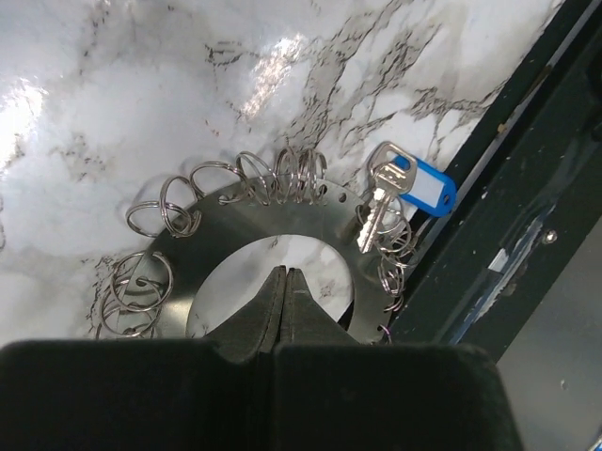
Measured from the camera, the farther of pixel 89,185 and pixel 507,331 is pixel 507,331.
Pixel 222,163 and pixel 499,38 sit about 0.153 m from each other.
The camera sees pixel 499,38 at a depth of 0.184 m.
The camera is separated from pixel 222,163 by 0.145 m.
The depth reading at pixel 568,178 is 0.245 m.
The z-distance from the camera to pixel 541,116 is 0.218 m.
